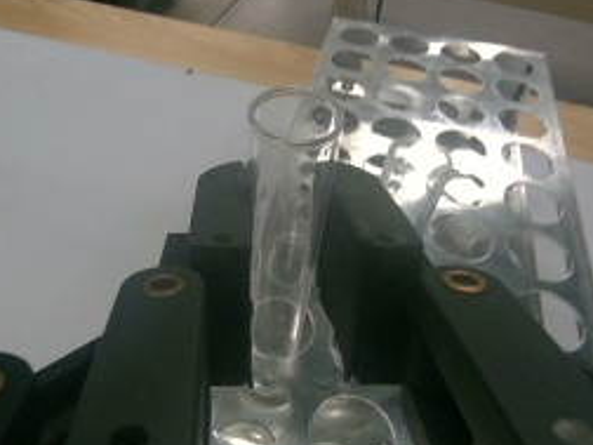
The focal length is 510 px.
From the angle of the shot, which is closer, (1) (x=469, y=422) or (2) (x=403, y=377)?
(1) (x=469, y=422)

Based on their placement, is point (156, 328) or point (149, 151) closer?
point (156, 328)

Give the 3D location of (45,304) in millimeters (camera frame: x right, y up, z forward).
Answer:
(-106, -35, 208)

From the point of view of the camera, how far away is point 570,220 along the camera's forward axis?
0.573 feet

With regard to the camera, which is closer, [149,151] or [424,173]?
[424,173]

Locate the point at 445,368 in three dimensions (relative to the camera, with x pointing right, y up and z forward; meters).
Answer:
(0.019, -0.018, 0.067)

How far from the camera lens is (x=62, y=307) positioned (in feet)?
0.68

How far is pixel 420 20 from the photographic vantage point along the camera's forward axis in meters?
1.96

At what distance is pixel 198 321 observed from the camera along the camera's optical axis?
6.4 centimetres

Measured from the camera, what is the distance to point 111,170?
266 mm

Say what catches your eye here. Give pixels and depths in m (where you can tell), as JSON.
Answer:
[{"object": "open glass test tube", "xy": [290, 236]}, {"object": "metal rack", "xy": [455, 107], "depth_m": 0.212}]

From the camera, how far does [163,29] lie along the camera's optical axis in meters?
0.41

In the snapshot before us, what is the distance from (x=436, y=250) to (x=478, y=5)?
7.512ft

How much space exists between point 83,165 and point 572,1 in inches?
54.07

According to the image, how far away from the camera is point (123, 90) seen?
315mm

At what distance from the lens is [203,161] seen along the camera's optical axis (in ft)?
0.92

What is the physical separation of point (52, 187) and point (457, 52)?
8.22 inches
